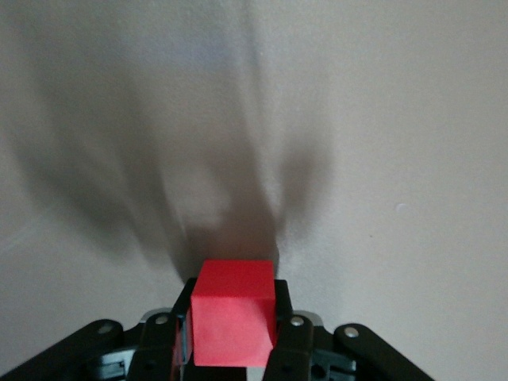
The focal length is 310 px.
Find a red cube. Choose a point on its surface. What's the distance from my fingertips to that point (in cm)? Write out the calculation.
Where the fingertips would meet: at (237, 310), depth: about 16.4 cm
Red cube: at (233, 295), depth: about 12.8 cm
Forward = object depth - fingertip depth = 12.8 - 16.4 = -3.6 cm
Right of the fingertips: about 0.1 cm
Down from the fingertips: about -2.0 cm
Total distance = sqrt(forward^2 + right^2 + down^2) = sqrt((-3.6)^2 + 0.1^2 + (-2.0)^2) = 4.1 cm
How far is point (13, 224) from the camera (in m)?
0.15
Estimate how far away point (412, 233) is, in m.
0.17
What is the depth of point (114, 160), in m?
0.14
